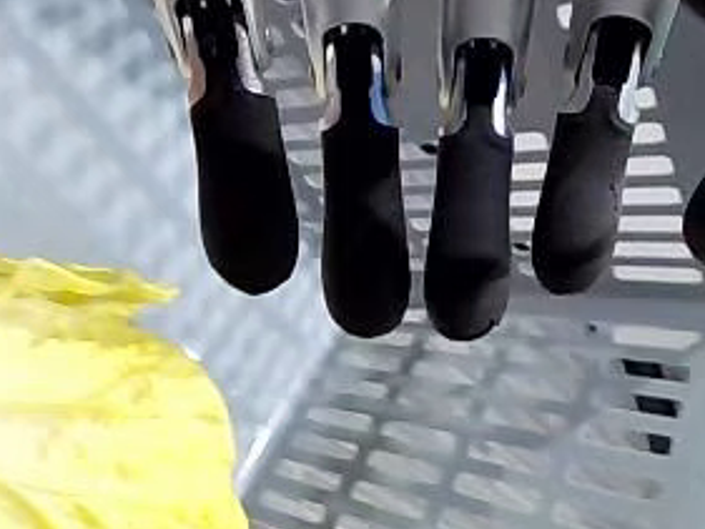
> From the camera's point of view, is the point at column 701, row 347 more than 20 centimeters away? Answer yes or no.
yes
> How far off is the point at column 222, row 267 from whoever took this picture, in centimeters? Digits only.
14
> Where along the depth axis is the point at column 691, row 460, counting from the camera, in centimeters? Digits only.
25
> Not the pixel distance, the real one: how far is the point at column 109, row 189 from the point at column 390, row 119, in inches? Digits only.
8
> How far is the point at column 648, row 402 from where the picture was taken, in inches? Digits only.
11
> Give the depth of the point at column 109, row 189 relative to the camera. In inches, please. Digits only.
12
